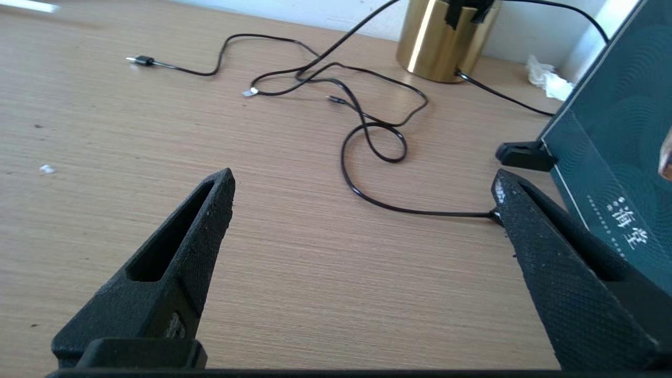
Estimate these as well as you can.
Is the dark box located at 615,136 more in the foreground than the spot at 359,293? No
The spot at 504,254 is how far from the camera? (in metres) 0.307 metres
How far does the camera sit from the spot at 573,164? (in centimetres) 36.3 centimetres
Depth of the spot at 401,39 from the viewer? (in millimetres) 502 millimetres
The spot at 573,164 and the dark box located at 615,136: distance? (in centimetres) 5.6 centimetres
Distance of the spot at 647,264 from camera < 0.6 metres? Yes
